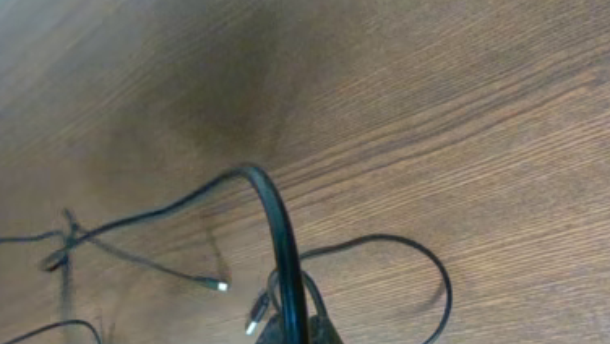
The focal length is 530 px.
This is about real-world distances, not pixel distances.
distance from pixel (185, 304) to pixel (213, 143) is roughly 150 mm
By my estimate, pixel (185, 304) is 488 mm from the camera.
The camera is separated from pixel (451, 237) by 349 mm.
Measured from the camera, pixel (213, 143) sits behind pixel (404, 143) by 103 mm.
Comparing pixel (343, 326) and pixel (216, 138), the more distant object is pixel (216, 138).
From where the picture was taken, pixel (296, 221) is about 419 mm away.
